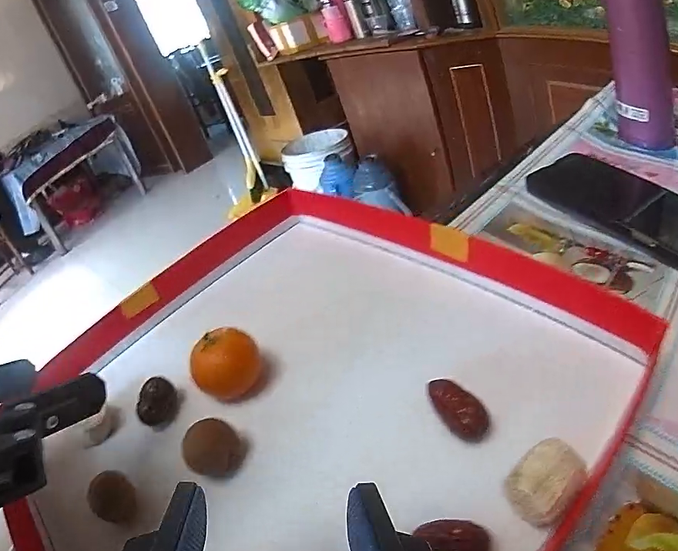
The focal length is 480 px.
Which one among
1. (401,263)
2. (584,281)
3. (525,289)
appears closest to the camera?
(584,281)

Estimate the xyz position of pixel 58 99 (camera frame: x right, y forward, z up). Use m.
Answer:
(-2.778, 4.090, 2.004)

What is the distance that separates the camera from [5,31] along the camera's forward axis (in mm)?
3496

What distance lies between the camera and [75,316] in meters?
2.195

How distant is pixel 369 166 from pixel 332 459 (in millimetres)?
1466

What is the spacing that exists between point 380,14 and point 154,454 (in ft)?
5.648

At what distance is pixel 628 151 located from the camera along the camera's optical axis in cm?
37.5

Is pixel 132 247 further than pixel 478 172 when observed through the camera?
Yes

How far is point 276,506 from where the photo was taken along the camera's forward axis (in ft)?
0.557

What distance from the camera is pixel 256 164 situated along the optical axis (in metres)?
2.338

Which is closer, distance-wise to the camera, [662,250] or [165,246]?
[662,250]

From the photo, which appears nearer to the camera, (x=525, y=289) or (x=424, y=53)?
(x=525, y=289)

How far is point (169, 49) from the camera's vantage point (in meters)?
3.687

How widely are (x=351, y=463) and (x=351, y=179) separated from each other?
153.7cm

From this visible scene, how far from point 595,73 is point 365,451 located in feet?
4.289

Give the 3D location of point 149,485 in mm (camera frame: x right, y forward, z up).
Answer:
(-86, 188, -94)

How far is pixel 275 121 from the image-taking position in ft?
7.119

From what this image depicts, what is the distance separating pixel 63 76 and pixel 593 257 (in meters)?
5.276

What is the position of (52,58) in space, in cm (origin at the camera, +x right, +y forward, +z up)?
(-280.1, 394.0, 245.9)

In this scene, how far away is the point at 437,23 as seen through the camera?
1380mm

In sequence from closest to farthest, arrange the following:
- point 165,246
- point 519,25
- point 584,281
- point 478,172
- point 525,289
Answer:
point 584,281 → point 525,289 → point 519,25 → point 478,172 → point 165,246

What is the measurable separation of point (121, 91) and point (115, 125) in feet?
1.425

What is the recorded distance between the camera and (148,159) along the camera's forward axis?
12.438 ft
